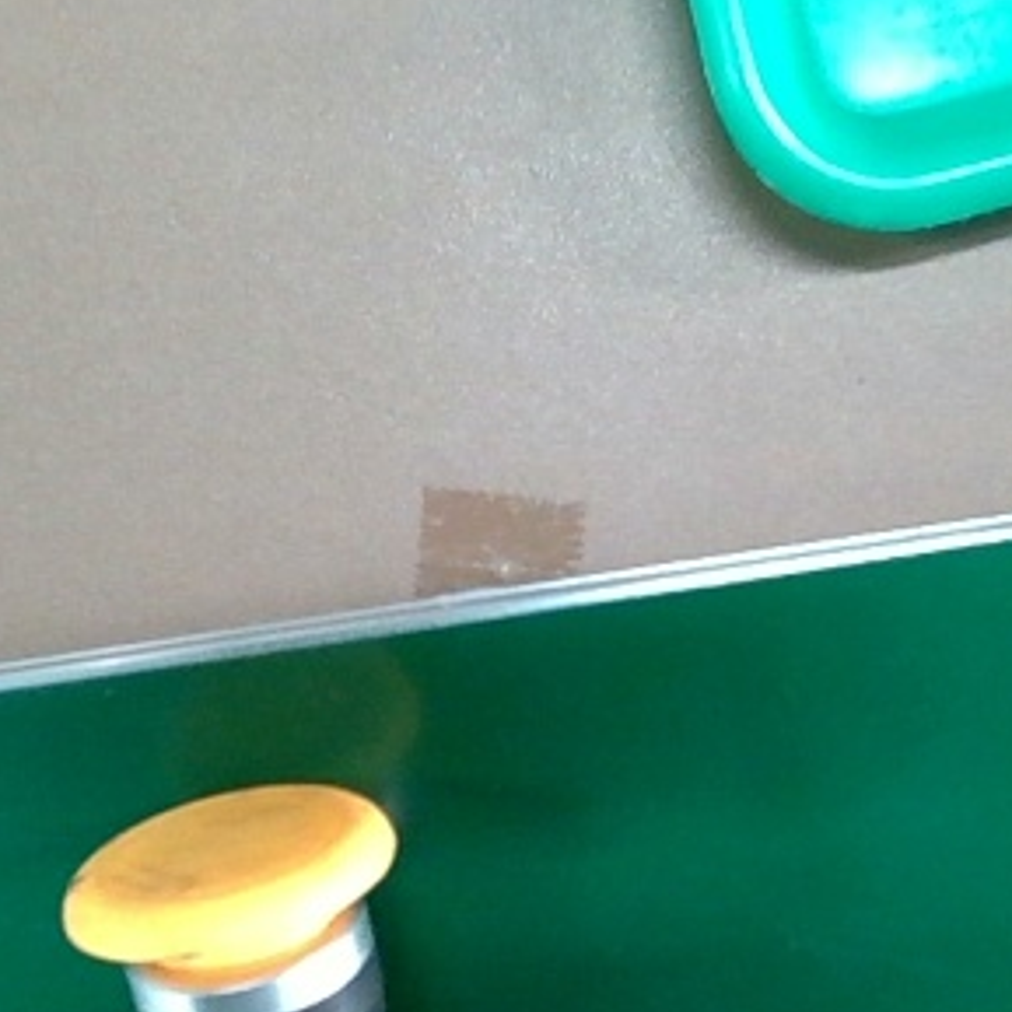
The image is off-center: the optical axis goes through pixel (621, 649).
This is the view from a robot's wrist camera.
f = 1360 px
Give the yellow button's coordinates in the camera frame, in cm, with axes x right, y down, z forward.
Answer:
-4.7, 2.8, 15.8
